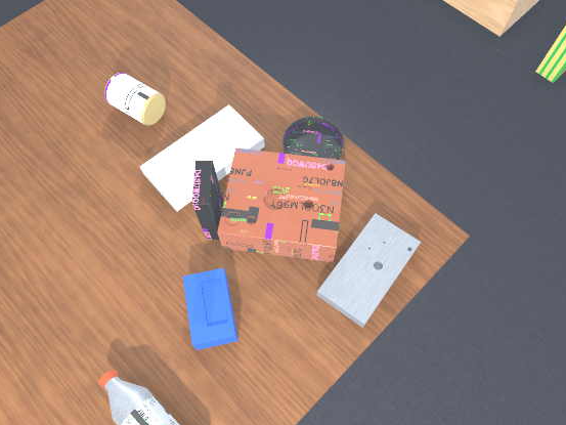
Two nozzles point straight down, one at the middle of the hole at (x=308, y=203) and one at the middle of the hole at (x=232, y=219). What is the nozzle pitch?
about 142 mm
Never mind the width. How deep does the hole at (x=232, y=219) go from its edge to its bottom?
about 3 mm
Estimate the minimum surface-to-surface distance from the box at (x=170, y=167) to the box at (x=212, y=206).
about 25 mm
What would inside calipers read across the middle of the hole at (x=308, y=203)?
about 19 mm
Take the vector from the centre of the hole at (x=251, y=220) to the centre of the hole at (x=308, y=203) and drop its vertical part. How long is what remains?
about 111 mm
